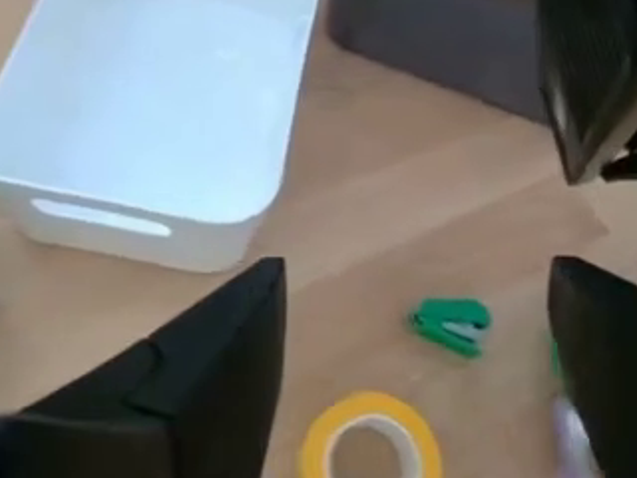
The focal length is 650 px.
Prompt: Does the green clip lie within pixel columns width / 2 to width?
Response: Yes

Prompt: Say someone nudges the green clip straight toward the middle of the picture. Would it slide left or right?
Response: Left

